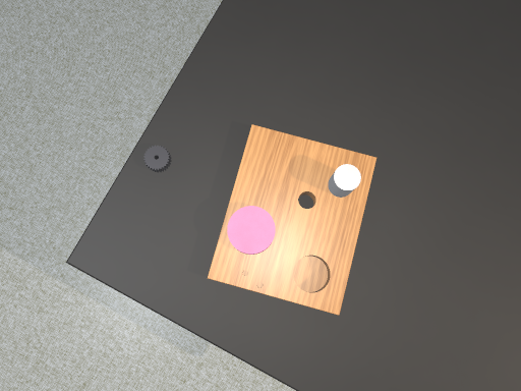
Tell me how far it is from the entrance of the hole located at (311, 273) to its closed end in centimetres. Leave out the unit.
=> 1.9
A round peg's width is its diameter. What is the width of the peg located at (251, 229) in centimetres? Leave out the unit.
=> 5.3
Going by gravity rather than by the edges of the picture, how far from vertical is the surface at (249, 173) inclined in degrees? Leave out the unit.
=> 90
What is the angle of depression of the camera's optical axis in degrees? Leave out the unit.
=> 80
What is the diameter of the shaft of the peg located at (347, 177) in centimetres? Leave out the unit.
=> 2.9
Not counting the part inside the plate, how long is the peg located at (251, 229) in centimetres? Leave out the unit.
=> 1.4
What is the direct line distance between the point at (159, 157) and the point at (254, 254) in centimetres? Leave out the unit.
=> 16.0
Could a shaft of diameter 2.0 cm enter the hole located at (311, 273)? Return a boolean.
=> true
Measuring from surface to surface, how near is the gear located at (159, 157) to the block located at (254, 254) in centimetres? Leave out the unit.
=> 8.2
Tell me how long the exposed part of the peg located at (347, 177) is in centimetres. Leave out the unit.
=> 4.2
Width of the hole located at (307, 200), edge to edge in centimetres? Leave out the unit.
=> 2.0
